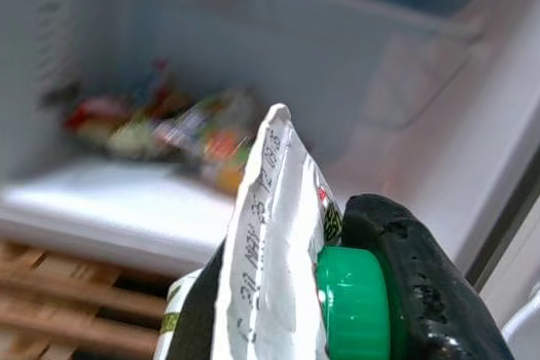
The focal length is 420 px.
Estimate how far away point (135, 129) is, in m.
0.390
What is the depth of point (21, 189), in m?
0.334
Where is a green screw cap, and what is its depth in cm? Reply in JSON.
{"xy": [355, 319], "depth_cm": 6.5}
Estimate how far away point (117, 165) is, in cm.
38.7
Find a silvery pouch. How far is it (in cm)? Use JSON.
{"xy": [266, 232], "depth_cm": 6.9}
